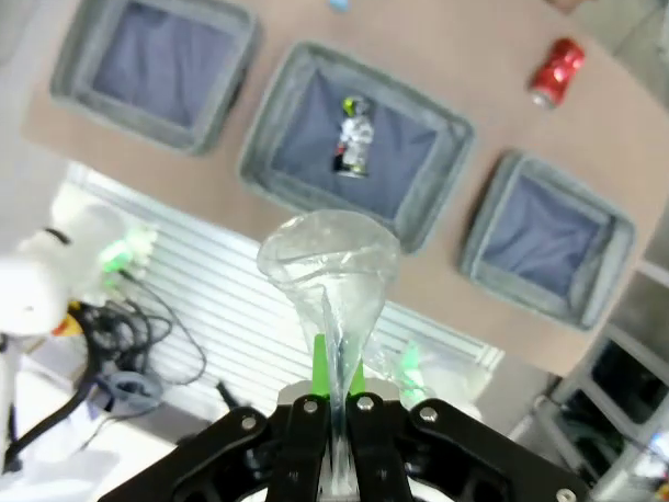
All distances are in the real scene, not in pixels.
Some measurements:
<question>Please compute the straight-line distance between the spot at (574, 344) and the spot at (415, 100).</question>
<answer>approximately 0.582 meters</answer>
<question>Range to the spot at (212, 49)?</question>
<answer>approximately 0.535 meters</answer>
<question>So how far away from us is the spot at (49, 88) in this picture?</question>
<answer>approximately 0.464 meters</answer>
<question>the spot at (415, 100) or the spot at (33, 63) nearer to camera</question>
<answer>the spot at (415, 100)</answer>
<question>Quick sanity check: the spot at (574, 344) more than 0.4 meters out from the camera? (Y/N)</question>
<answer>Y</answer>
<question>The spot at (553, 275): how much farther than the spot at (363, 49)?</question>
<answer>approximately 0.106 meters</answer>
